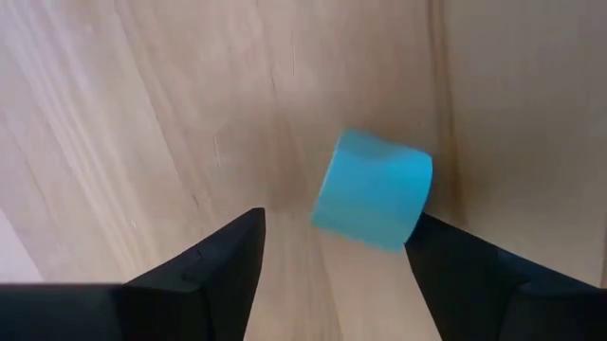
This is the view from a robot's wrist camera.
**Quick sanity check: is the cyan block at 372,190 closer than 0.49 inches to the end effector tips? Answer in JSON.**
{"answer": false}

